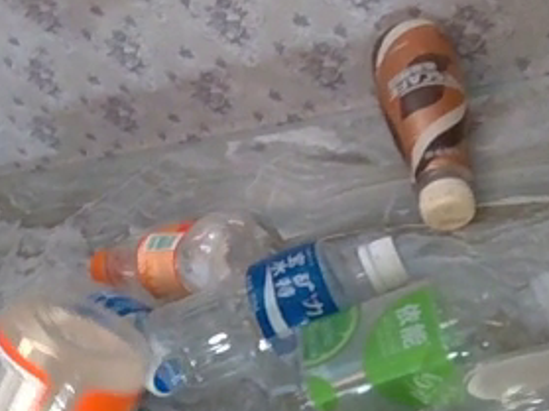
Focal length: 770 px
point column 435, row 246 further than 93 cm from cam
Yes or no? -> No
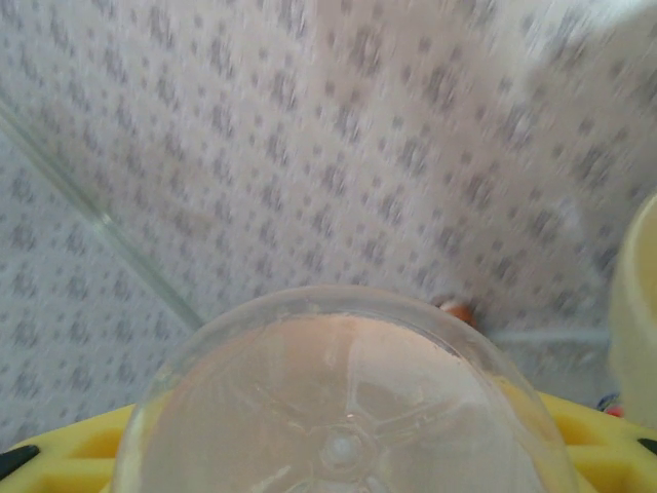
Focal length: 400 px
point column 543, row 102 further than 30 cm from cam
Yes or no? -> Yes
